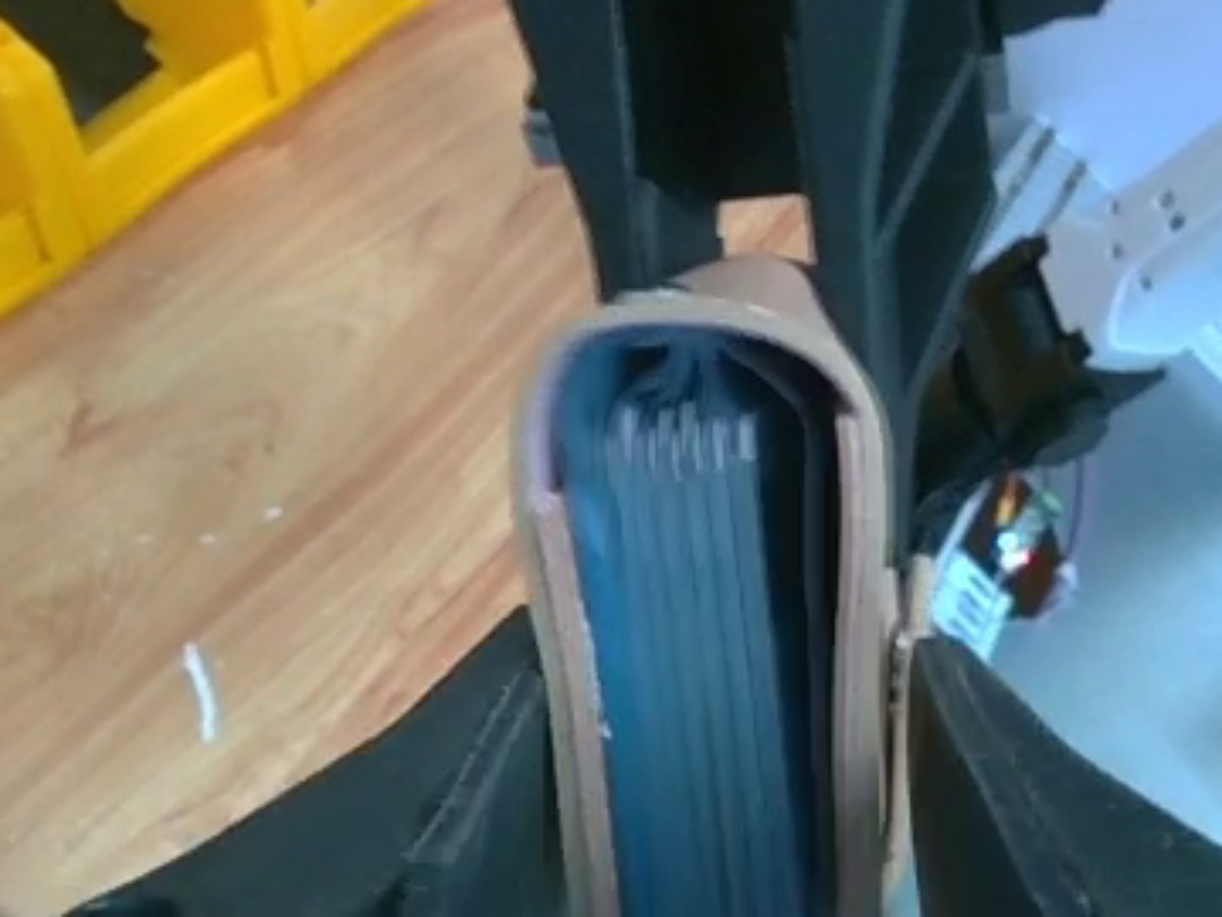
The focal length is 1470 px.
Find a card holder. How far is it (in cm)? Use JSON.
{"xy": [700, 426], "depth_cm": 12.8}
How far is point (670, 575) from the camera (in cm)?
12.9
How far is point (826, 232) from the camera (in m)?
0.178
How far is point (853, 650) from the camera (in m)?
0.134
